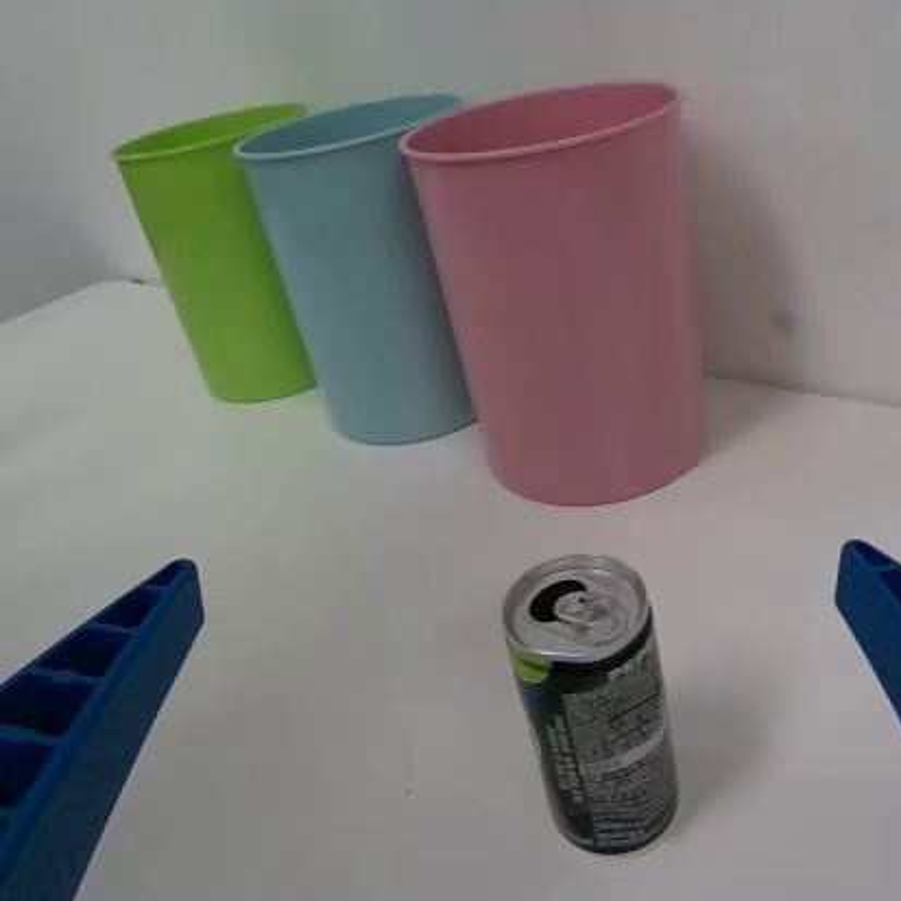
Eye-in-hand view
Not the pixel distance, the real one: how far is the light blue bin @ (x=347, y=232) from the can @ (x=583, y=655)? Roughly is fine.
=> Approx. 14 inches.
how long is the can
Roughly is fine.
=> Approx. 4 inches.
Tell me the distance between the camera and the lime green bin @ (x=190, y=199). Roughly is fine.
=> Approx. 26 inches.
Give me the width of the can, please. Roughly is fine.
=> Approx. 2 inches.
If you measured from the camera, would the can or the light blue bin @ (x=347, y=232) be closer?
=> The can.
